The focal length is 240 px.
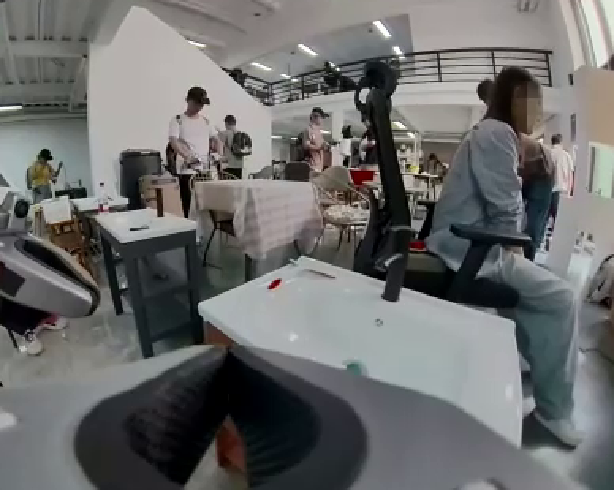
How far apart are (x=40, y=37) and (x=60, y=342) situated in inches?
143.07

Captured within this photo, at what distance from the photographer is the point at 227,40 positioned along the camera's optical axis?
19.731ft

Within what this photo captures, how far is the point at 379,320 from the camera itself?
1.779 ft

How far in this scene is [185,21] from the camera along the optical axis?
4.514 m

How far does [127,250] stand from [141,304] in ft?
1.013

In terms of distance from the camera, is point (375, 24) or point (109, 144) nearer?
point (109, 144)

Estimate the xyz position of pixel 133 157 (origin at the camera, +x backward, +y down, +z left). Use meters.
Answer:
(-2.448, -1.176, 2.210)

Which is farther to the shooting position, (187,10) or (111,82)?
(187,10)

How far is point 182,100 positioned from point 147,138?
1.024 meters

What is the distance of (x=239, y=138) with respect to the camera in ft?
12.540

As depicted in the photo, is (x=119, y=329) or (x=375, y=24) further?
(x=375, y=24)

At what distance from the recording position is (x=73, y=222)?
1.461 meters

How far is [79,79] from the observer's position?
2175mm

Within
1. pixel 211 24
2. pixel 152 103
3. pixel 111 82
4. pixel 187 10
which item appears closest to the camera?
pixel 111 82

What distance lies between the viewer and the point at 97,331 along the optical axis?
123.0 cm

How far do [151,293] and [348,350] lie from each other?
1105mm

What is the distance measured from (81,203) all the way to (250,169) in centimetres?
371.0

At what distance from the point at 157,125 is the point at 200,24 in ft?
17.208

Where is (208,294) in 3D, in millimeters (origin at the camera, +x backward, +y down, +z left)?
(-1517, 352, 655)

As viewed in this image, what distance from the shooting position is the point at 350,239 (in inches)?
107.42

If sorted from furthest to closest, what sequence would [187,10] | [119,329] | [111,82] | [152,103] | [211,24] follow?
1. [211,24]
2. [187,10]
3. [152,103]
4. [111,82]
5. [119,329]

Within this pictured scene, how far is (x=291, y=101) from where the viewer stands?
6617mm

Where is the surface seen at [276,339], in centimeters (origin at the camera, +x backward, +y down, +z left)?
(-44.3, 17.9, 5.2)
